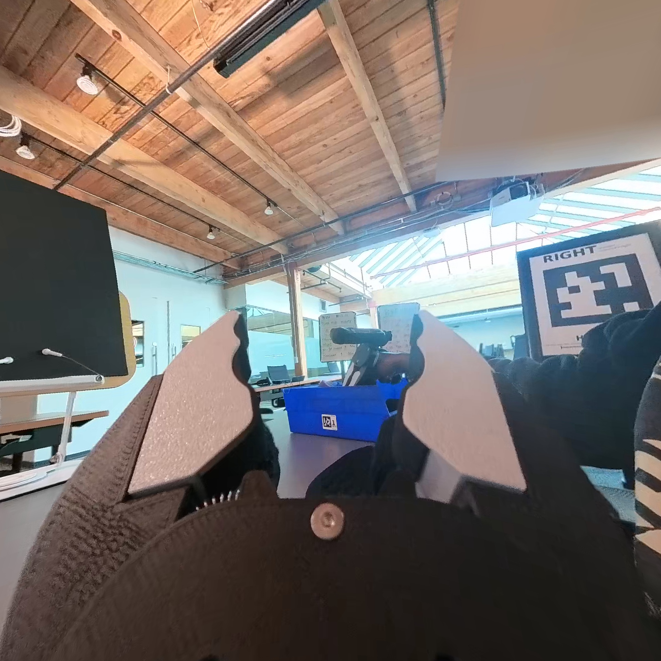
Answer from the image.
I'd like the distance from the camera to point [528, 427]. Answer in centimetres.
7.0 cm
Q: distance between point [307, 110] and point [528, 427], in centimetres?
353.5 cm
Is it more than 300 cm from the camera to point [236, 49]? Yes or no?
no
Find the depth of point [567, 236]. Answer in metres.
4.941 m
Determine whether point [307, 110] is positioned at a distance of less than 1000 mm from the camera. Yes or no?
no
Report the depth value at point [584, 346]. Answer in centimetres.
35.5 cm
